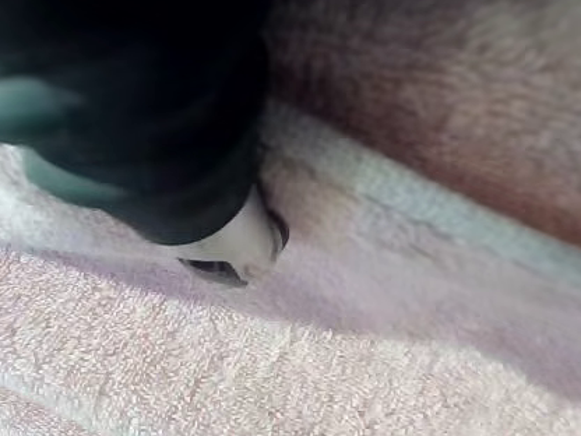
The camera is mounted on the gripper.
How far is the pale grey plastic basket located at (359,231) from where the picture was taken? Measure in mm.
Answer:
not visible
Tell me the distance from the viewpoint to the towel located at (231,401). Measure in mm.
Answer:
approx. 118 millimetres
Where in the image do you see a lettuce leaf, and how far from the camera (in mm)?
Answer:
not in frame
